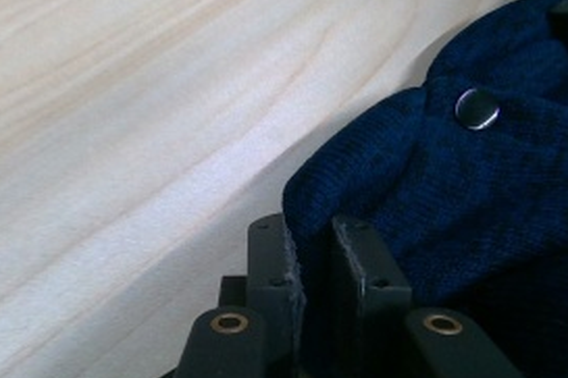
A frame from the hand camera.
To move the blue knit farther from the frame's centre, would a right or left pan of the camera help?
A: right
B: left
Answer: B
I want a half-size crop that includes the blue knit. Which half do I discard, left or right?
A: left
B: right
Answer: A
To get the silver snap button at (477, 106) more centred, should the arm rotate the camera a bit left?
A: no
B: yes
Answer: A
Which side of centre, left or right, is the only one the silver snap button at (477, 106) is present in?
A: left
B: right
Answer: B
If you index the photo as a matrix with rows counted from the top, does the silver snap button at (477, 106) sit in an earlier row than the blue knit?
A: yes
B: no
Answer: A
